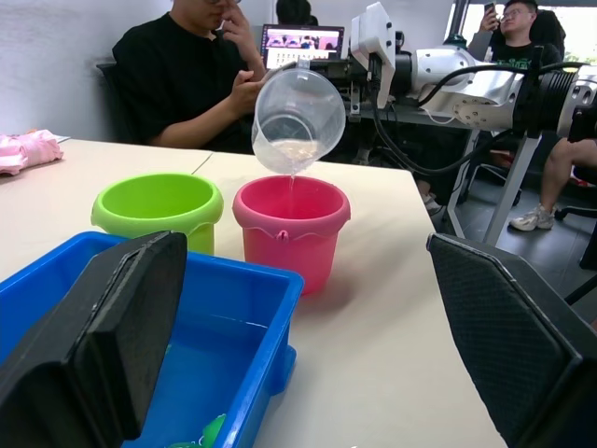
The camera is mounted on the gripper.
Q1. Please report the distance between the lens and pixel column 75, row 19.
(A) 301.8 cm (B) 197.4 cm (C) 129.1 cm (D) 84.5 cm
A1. (D) 84.5 cm

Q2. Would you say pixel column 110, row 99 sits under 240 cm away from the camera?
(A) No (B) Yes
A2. (B) Yes

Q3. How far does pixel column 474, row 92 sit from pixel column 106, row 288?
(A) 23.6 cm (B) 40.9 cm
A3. (B) 40.9 cm

